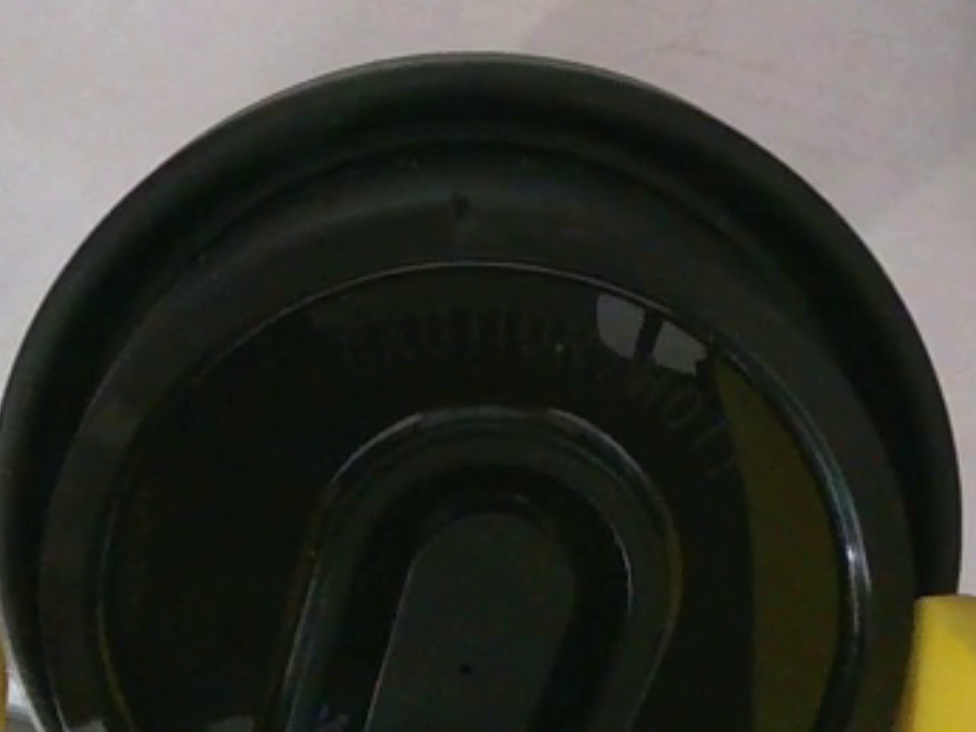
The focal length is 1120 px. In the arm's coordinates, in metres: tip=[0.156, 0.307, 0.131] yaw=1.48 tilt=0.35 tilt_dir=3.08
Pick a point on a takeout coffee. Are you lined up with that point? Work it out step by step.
Takeout coffee: pixel (456, 476)
Going straight down, the gripper lands at: (451, 648)
Offset right in the image ≈ 0.000 m
Offset up in the image ≈ 0.017 m
Image right, in the arm's axes = (cos(yaw), sin(yaw)) = (cos(1.48), sin(1.48)) = (0.091, 0.996)
Image up, in the arm's axes = (-sin(yaw), cos(yaw)) = (-0.996, 0.091)
Move = offset right * image right + offset up * image up = 0.000 * (0.091, 0.996) + 0.017 * (-0.996, 0.091) = (-0.017, 0.002) m
Goal = tip + move = (0.156, 0.307) + (-0.017, 0.002) = (0.139, 0.309) m
Length of the move = sqrt((-0.017)^2 + 0.002^2) = 0.017 m
Lined up (within 0.02 m)? 0.017 < 0.02, so yes
